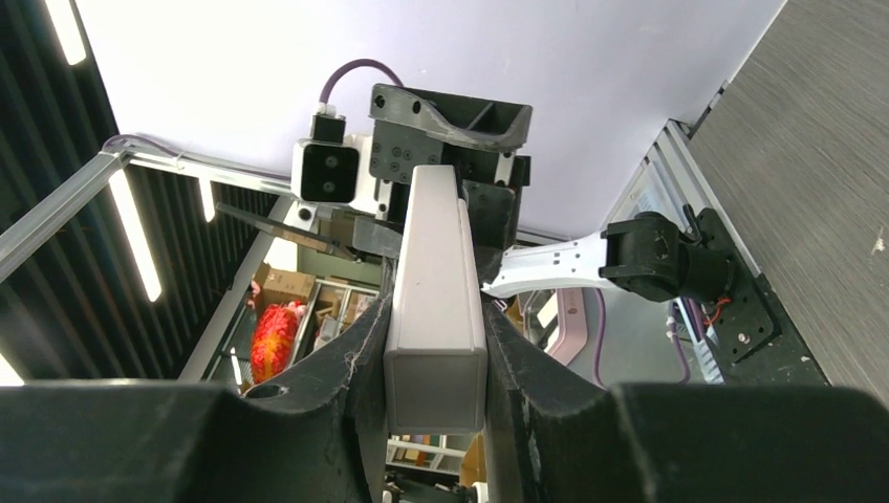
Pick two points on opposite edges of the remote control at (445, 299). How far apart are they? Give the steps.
Actual size ≈ 2.3 cm
Edge pixels: (392, 299), (479, 299)
Size in the image = 479 - 392 = 87 px
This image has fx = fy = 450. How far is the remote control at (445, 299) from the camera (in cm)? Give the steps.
Depth = focal length * actual size / size in the image = 450 * 2.3 / 87 = 11.9 cm
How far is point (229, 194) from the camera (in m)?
3.679
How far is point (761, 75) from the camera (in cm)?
55.0
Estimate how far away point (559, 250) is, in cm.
56.6
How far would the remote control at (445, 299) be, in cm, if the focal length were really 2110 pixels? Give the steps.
Depth = focal length * actual size / size in the image = 2110 * 2.3 / 87 = 55.8 cm
